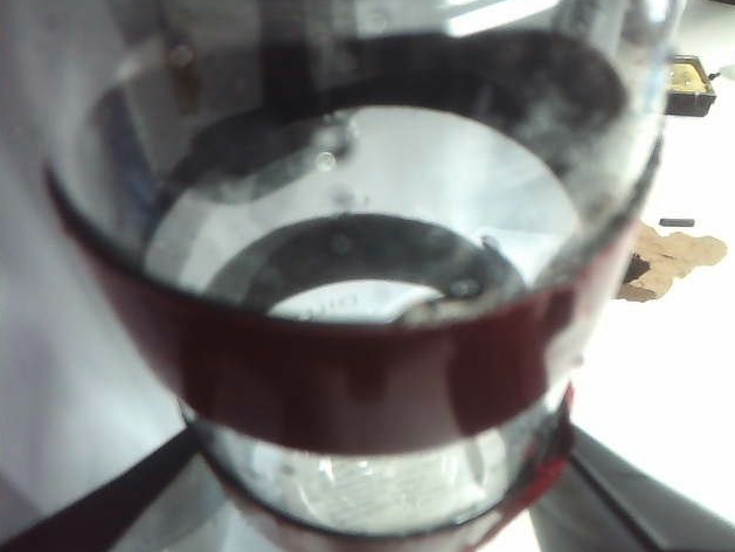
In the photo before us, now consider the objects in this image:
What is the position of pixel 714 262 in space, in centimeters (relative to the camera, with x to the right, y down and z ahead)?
(16.3, -0.6, 24.8)

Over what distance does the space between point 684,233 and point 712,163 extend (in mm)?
70

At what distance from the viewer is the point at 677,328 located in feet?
0.738

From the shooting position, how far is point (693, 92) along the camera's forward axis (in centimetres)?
34.9

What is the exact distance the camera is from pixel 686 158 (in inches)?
12.04

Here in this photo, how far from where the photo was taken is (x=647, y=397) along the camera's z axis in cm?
20.5

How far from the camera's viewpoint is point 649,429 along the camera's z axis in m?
0.196

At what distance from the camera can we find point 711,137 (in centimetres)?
32.1

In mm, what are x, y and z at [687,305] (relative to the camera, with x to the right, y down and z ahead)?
(141, 13, 232)

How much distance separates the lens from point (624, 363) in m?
0.215

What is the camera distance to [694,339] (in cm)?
22.0

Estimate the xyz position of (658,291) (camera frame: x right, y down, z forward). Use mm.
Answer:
(131, 7, 239)

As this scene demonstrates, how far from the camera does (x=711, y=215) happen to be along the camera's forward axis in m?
0.271
